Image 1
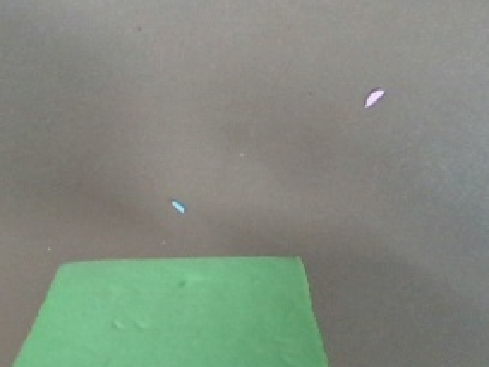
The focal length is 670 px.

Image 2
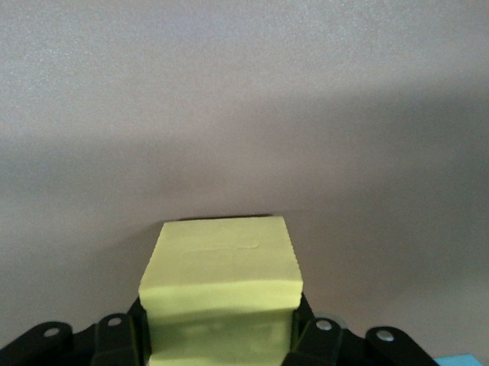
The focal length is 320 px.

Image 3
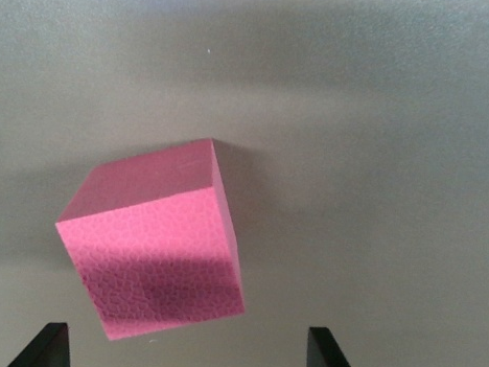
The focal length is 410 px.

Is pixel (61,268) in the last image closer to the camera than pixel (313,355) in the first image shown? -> Nope.
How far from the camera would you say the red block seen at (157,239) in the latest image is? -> Approx. 14.9 centimetres.
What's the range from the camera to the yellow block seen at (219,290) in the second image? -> Approx. 12.6 centimetres.
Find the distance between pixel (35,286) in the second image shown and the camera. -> Approx. 18.5 centimetres.
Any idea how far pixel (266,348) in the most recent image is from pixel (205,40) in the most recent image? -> Approx. 18.7 centimetres.
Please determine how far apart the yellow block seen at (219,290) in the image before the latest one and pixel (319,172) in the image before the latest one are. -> Approx. 8.7 centimetres.
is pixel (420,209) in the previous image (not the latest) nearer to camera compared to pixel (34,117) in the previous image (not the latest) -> Nope.
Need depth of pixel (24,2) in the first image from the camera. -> Approx. 25.8 centimetres.
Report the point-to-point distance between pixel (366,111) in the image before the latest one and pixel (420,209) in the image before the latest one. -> Approx. 7.0 centimetres.
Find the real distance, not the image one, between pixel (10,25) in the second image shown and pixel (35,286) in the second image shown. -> Approx. 13.8 centimetres.
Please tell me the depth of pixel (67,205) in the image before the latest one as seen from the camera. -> Approx. 17.2 centimetres.
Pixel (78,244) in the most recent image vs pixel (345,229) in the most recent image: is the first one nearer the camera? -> Yep.
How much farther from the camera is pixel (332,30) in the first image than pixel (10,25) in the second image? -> 11.4 centimetres.
